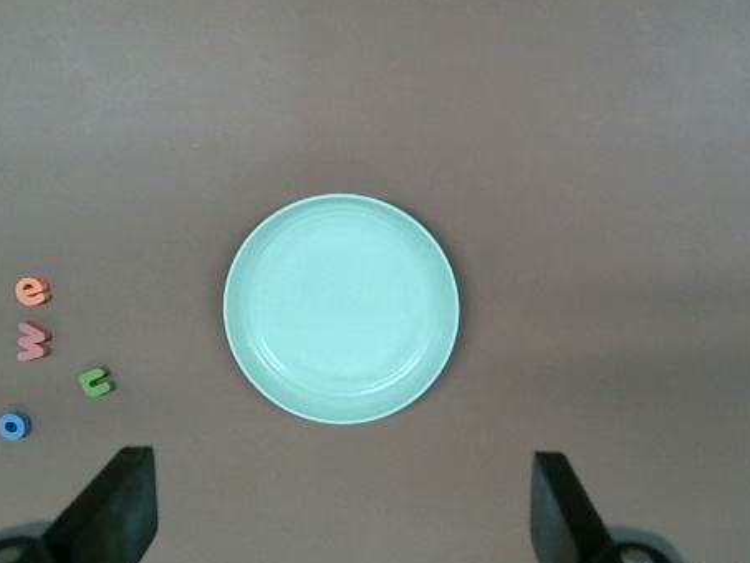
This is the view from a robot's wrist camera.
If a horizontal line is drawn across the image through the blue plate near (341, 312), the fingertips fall below it.
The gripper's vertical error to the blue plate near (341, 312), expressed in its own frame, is 5 cm down.
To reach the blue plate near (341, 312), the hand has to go left.
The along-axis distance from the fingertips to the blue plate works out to 39 cm.
